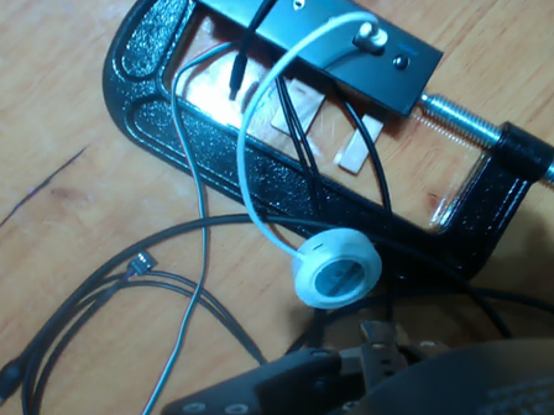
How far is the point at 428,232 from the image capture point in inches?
15.48

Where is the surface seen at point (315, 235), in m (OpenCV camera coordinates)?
(0.027, 0.020, 0.391)

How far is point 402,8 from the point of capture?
15.49 inches

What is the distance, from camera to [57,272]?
408 millimetres

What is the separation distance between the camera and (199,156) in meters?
0.39

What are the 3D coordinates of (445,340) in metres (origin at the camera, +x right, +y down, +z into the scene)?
(0.124, 0.097, 0.408)

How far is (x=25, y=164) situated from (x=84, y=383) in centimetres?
16.4

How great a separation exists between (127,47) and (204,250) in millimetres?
149

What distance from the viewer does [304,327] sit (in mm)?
409

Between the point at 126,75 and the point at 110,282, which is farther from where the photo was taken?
the point at 110,282

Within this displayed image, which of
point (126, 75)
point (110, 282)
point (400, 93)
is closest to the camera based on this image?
point (400, 93)

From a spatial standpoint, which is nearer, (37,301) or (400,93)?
(400,93)

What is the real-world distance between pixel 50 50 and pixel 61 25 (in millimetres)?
19

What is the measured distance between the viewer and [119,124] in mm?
388

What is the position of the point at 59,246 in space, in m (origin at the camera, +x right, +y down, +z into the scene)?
(-0.156, 0.028, 0.407)

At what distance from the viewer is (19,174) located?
0.40m

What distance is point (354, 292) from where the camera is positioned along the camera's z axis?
1.232ft

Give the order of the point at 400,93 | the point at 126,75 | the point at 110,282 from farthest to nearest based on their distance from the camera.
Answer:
the point at 110,282 > the point at 126,75 > the point at 400,93

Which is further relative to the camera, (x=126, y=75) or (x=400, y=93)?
(x=126, y=75)

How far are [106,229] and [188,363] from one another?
115 mm

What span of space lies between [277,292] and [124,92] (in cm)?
17.7

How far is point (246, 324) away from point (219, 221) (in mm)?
79

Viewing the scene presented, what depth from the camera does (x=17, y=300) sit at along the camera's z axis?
1.344ft
